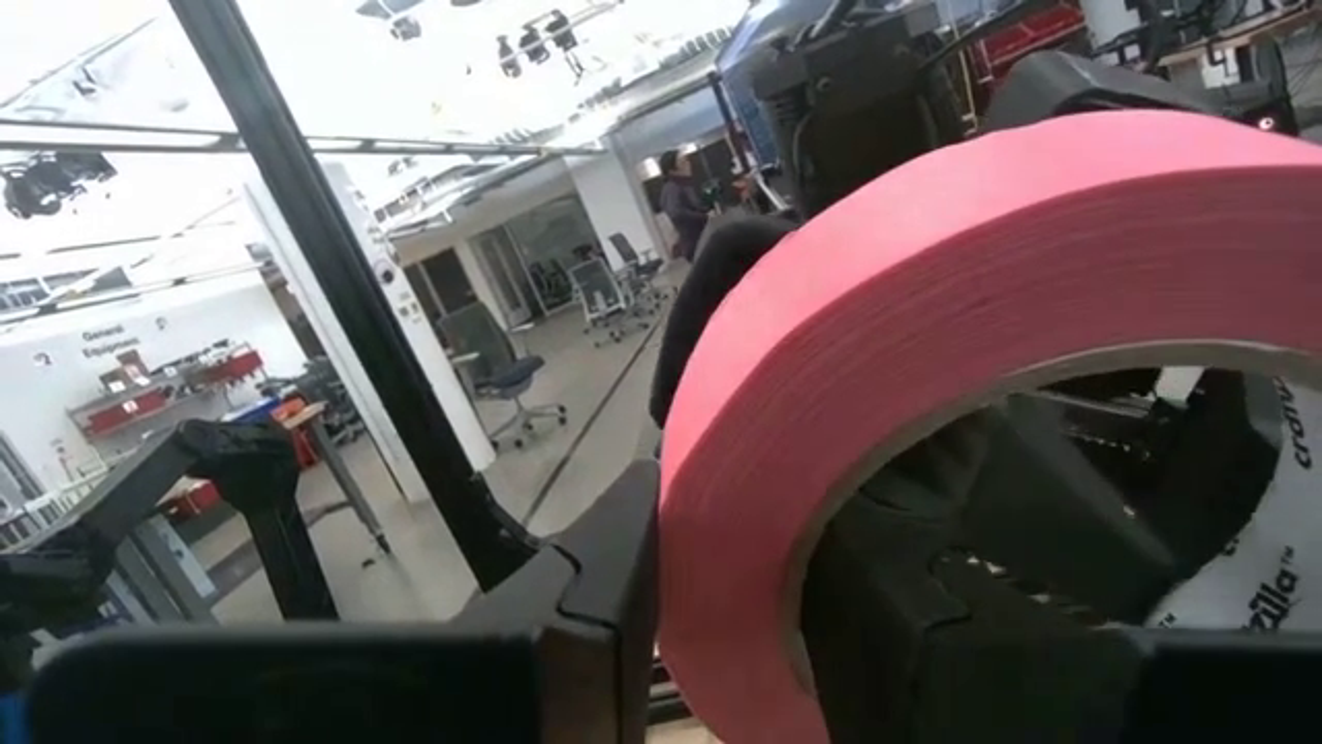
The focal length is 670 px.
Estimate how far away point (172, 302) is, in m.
4.122
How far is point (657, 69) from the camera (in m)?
4.869
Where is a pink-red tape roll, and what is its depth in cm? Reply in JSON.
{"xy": [1095, 230], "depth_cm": 6.2}
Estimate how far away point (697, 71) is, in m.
4.911
